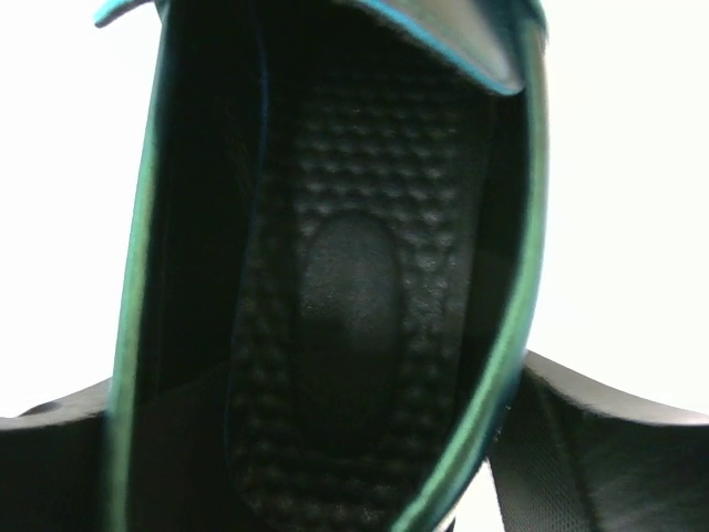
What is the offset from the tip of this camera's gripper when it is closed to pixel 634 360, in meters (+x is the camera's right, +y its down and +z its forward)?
(0.101, 0.012, 0.002)

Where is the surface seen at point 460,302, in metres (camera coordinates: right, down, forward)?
(0.027, 0.009, 0.109)

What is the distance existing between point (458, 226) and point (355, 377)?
0.047 meters

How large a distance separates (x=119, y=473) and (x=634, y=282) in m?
0.163

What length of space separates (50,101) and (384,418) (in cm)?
17.6

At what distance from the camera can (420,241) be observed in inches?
4.39

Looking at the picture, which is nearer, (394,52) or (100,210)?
(394,52)

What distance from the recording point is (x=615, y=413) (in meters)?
0.069

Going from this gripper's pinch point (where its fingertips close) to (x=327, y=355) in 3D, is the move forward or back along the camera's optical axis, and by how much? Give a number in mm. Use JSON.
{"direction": "back", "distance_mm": 39}

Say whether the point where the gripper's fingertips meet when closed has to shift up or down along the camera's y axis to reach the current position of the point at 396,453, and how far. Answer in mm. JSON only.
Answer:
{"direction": "down", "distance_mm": 25}

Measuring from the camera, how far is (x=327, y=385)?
11.0 centimetres

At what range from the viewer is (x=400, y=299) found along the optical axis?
0.360 ft

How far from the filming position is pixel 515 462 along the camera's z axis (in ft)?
0.340

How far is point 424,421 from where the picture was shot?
10.6 cm

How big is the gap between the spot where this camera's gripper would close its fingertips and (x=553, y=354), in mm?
75

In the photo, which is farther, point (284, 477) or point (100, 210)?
point (100, 210)

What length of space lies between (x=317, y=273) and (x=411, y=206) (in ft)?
0.099

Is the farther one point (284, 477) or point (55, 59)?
point (55, 59)

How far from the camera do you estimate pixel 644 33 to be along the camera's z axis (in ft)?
0.490

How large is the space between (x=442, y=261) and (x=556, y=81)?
0.303ft

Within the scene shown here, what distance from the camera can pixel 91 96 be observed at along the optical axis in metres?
0.169

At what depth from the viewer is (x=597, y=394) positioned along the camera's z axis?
8.3 cm

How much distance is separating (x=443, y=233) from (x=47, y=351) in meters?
0.164

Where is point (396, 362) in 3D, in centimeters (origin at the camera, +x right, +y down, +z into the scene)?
(1.1, 2.4, 10.8)

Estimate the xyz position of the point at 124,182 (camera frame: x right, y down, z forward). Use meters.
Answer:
(-0.089, -0.033, 0.168)
